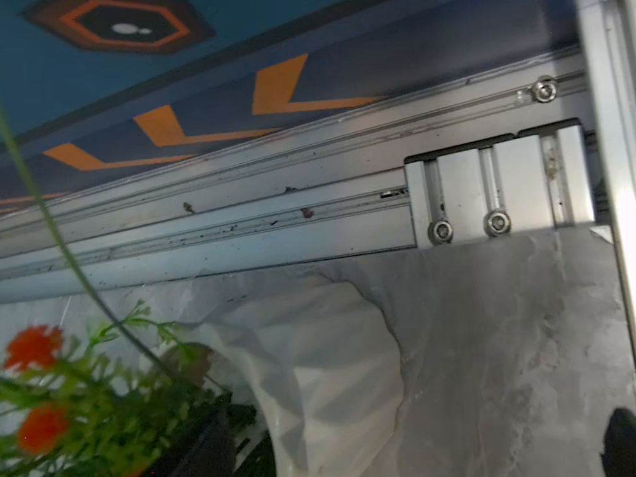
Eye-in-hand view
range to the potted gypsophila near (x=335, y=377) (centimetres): 17.5
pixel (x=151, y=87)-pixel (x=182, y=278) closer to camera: pixel (x=151, y=87)
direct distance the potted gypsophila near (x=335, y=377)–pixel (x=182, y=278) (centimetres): 18.0
